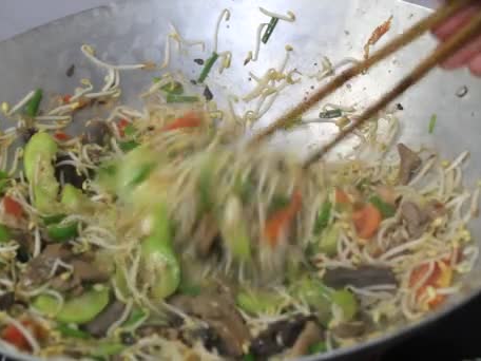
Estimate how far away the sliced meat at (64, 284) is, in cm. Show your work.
Endpoints: (50, 286), (83, 287)
Real span ≈ 2.1 cm
Apparent span = √((83 - 50)² + (287 - 286)²) = 33 px
Focal length ≈ 1260 px
Distance from the camera = focal length · real span / apparent span = 1260 · 2.1 / 33 = 80.2 cm
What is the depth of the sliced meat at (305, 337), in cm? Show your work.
Endpoints: (316, 322), (293, 357)
Real span ≈ 2.5 cm
Apparent span = √((316 - 293)² + (357 - 322)²) = 42 px
Distance from the camera = focal length · real span / apparent span = 1260 · 2.5 / 42 = 75.0 cm
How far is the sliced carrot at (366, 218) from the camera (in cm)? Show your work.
Endpoints: (366, 202), (366, 239)
Real span ≈ 2.4 cm
Apparent span = 239 - 202 = 37 px
Distance from the camera = focal length · real span / apparent span = 1260 · 2.4 / 37 = 81.7 cm
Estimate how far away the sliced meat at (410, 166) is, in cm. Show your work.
Endpoints: (403, 143), (404, 184)
Real span ≈ 2.8 cm
Apparent span = √((404 - 403)² + (184 - 143)²) = 41 px
Distance from the camera = focal length · real span / apparent span = 1260 · 2.8 / 41 = 86.0 cm
